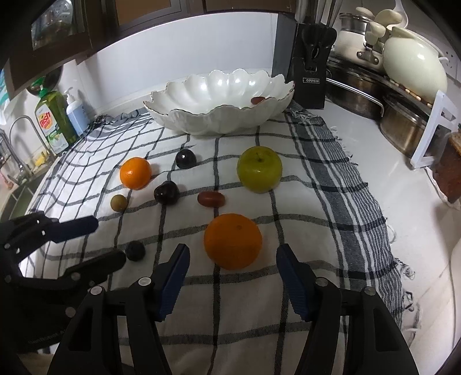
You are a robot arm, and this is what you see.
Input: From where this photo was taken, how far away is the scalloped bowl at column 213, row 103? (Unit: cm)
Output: Around 36.1 cm.
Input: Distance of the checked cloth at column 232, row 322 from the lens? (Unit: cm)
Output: About 11.4 cm from the camera.
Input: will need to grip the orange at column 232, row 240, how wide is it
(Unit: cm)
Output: About 4.5 cm, judging by the image.
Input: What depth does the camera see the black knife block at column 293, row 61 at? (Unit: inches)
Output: Estimated at 10.3 in.
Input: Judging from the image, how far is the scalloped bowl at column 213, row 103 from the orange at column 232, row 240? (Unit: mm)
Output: That's roughly 343 mm.
